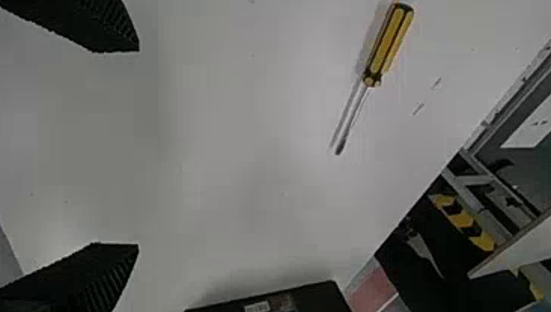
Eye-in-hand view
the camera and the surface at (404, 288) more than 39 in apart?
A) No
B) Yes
B) Yes
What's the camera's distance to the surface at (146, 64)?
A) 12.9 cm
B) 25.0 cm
B) 25.0 cm
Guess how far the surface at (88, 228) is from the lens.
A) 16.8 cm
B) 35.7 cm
B) 35.7 cm
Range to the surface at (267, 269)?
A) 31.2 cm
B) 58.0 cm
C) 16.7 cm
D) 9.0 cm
B) 58.0 cm
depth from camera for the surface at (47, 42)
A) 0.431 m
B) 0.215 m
B) 0.215 m
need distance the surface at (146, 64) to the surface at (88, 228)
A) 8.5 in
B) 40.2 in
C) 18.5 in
A) 8.5 in
